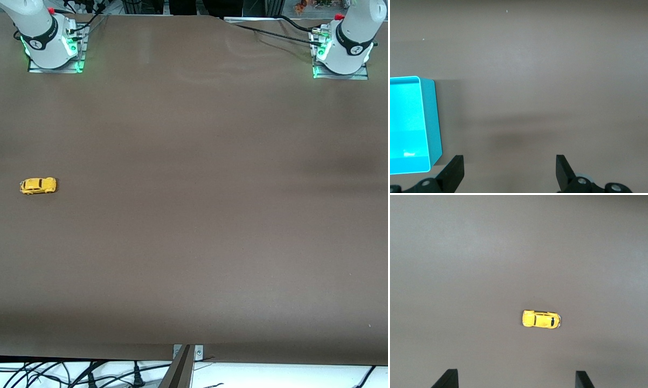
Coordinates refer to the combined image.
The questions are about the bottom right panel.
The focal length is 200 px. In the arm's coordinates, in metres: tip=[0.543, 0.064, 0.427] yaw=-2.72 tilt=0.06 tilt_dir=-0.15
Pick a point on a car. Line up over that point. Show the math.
Car: at (541, 318)
Where the gripper would land: (534, 309)
Offset right in the picture: about 0.022 m
Offset up in the picture: about -0.021 m
Picture right, in the arm's axes = (cos(yaw), sin(yaw)) = (cos(-2.72), sin(-2.72)) = (-0.912, -0.409)
Picture up, in the arm's axes = (-sin(yaw), cos(yaw)) = (0.409, -0.912)
Move = offset right * picture right + offset up * picture up = 0.022 * (-0.912, -0.409) + (-0.021) * (0.409, -0.912) = (-0.029, 0.010) m
New position = tip + move = (0.543, 0.064) + (-0.029, 0.010) = (0.514, 0.074) m
Distance to move = sqrt((-0.029)^2 + 0.010^2) = 0.031 m
Lined up before the move (within 0.02 m)? 0.031 >= 0.02, so no
